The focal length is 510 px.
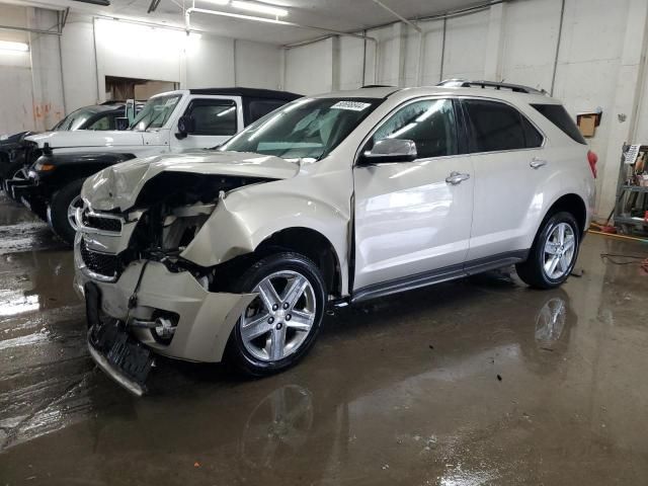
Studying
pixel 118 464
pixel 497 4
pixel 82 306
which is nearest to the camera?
pixel 118 464

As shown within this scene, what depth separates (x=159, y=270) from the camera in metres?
2.59

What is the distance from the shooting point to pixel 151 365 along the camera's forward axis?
2598mm

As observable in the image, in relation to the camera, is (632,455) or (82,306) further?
(82,306)

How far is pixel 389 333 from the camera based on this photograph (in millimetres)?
3668

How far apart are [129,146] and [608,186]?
7.45 metres

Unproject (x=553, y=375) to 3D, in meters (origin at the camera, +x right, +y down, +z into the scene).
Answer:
(1.40, 0.81, 3.09)

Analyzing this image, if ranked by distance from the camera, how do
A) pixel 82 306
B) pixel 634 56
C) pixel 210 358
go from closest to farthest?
pixel 210 358, pixel 82 306, pixel 634 56

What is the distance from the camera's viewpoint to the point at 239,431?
242 cm

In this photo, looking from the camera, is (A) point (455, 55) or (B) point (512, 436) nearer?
(B) point (512, 436)

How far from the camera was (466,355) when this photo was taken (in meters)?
3.34

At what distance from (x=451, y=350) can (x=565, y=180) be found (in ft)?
6.66

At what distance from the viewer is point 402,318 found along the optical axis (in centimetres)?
397

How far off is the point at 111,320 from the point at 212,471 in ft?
3.50

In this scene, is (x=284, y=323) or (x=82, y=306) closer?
(x=284, y=323)

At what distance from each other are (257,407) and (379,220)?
4.45ft

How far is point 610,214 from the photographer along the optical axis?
27.3ft

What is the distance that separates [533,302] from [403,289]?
158 cm

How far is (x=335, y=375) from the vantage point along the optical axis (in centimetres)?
302

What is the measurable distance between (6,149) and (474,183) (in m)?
6.79

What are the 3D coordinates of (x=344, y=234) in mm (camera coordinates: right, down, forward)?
(127, -53, 3090)

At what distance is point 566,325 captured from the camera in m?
3.91

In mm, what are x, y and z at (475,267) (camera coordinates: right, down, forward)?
(1186, 194, 3963)
